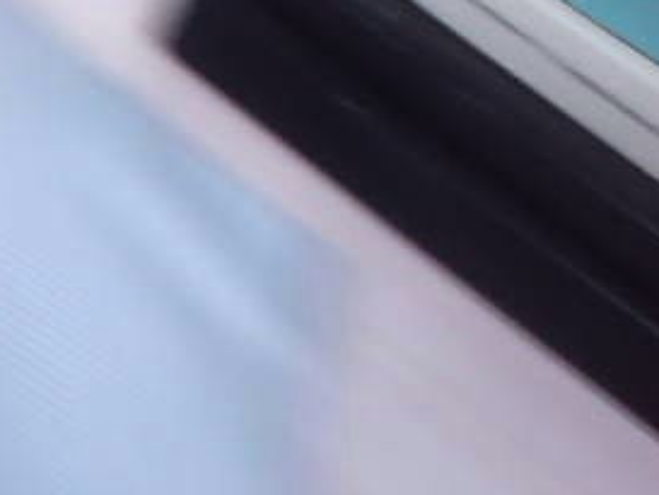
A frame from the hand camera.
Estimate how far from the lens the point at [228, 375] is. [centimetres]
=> 29 centimetres.
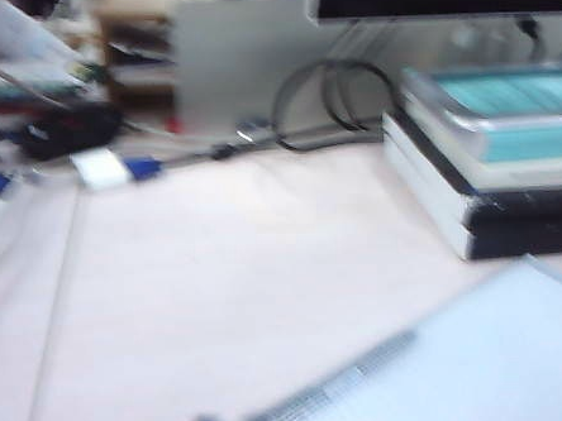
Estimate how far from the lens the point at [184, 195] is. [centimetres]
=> 56 centimetres.
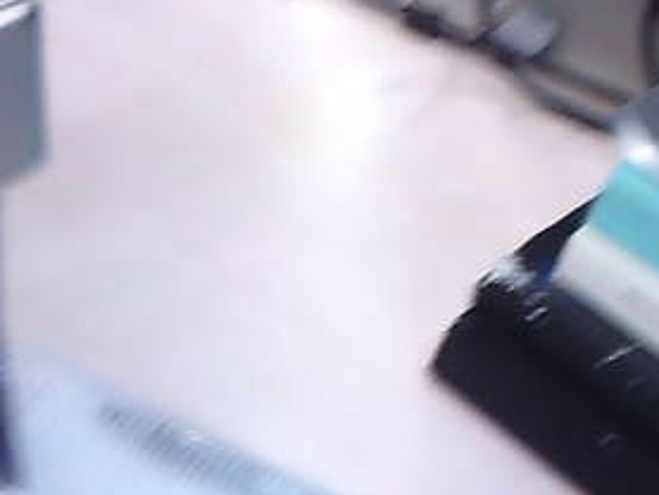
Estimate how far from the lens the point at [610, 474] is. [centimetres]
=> 37 centimetres.
